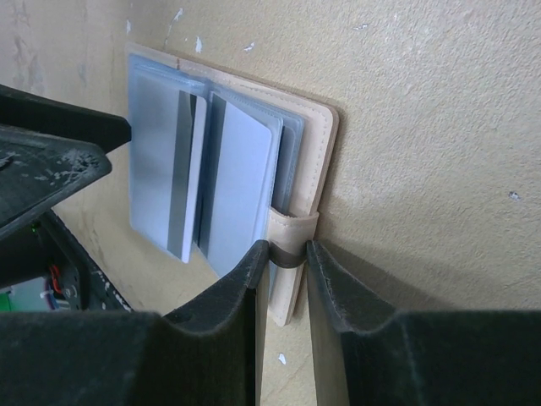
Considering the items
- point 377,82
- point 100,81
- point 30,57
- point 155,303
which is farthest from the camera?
point 30,57

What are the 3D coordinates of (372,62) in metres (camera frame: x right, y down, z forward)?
(0.034, -0.047, 0.121)

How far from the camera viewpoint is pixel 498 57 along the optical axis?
95 mm

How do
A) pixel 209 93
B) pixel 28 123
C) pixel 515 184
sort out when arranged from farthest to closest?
1. pixel 28 123
2. pixel 209 93
3. pixel 515 184

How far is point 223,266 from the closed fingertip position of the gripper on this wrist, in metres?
0.049

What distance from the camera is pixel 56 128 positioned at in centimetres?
19.9

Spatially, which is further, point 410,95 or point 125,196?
point 125,196

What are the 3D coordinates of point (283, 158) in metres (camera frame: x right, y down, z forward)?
(0.005, -0.017, 0.141)

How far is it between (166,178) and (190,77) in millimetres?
52

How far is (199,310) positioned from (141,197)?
0.492 feet

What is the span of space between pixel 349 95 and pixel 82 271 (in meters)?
0.346

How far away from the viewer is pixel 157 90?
0.186 m

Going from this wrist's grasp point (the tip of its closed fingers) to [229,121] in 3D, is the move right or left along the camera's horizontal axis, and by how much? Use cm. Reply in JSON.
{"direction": "left", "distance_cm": 2.4}

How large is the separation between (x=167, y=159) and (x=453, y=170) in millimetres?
134

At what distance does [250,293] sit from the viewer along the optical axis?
3.63 inches

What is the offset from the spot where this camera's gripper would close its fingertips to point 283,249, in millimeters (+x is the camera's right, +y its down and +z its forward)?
(-1, 1, -3)

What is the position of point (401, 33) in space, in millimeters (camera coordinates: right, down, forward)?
(41, -52, 112)

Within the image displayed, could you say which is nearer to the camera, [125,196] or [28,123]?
[28,123]

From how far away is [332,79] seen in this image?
0.133 meters

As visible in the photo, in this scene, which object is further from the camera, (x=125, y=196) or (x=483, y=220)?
(x=125, y=196)

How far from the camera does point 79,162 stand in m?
0.154

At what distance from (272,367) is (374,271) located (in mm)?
96

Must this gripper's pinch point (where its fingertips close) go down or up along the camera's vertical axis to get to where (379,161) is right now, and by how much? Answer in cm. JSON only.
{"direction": "up", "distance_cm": 3.2}

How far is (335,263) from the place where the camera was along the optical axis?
11.3 centimetres

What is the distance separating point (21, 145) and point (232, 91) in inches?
3.35

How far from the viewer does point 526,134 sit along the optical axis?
9.4 cm

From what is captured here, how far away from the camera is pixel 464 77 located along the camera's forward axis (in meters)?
0.102
